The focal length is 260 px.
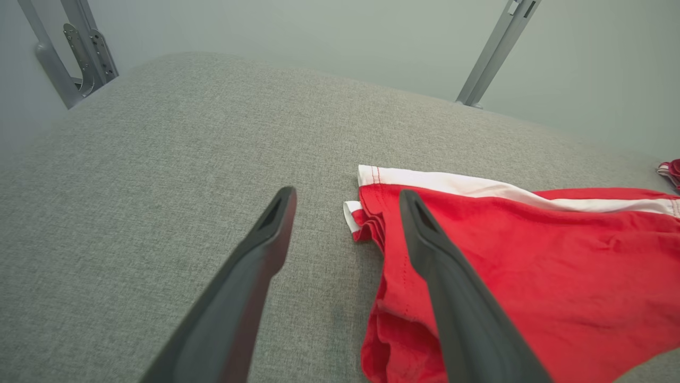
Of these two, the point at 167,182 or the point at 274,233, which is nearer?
the point at 274,233

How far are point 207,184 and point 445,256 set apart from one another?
172 mm

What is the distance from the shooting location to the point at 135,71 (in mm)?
280

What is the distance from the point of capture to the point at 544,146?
320 millimetres

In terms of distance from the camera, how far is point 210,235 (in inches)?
6.48

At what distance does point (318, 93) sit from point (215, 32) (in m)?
0.387

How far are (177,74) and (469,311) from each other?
345 mm

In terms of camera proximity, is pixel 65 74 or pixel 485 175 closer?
pixel 485 175

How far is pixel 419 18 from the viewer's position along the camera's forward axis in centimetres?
54.0

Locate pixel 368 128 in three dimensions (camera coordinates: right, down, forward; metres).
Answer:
(0.030, -0.057, 0.269)

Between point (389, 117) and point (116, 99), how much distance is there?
0.276m

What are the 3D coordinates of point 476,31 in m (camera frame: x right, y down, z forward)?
(0.307, -0.340, 0.567)

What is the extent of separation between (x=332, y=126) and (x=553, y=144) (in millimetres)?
296

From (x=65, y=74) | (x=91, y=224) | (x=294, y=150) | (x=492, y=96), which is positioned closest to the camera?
(x=91, y=224)

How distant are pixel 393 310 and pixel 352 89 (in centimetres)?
26.8

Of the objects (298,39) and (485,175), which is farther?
(298,39)

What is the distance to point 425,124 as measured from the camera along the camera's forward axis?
11.78 inches

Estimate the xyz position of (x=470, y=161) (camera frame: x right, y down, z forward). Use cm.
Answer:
(13.4, -2.3, 26.4)

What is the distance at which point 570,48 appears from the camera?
0.538 metres

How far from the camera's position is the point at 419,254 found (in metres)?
0.085

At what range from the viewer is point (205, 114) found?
0.242 metres

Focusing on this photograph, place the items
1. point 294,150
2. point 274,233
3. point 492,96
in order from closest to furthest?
1. point 274,233
2. point 294,150
3. point 492,96

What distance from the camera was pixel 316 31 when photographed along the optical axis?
0.545 m
